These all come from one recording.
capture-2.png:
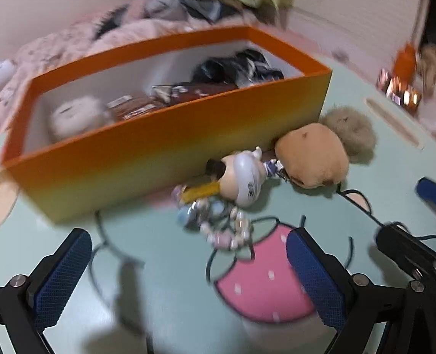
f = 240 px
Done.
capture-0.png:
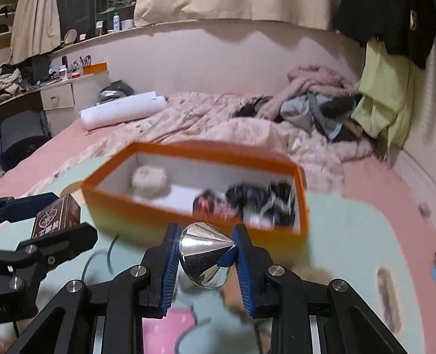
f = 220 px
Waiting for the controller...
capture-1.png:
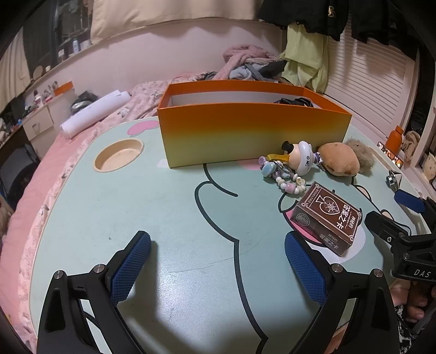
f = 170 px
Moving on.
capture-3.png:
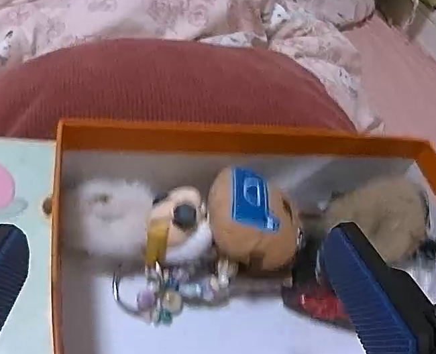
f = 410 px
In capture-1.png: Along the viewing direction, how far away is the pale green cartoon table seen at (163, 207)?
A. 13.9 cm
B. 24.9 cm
A.
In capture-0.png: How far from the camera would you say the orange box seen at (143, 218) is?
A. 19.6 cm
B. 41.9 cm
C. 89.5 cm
A.
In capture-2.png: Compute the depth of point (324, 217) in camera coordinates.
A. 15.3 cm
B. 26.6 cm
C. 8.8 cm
A.
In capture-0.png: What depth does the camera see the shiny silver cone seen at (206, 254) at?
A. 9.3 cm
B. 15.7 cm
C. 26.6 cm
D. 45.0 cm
A.
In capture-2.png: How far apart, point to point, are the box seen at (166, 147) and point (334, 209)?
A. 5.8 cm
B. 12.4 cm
B.
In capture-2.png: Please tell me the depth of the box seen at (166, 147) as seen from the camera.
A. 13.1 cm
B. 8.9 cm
A.
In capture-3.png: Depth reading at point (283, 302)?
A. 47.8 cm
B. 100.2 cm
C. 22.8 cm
C.
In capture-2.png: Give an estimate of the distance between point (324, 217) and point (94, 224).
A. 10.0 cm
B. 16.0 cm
B.
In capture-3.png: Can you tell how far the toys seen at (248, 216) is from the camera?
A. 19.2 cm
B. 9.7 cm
A.
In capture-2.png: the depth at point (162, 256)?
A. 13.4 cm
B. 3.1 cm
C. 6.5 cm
A.
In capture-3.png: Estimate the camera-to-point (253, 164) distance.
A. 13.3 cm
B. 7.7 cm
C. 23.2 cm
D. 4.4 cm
C.
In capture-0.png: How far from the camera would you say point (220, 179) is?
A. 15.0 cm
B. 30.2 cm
B.
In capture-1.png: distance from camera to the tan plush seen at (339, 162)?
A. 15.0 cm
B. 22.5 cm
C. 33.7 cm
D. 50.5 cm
A.
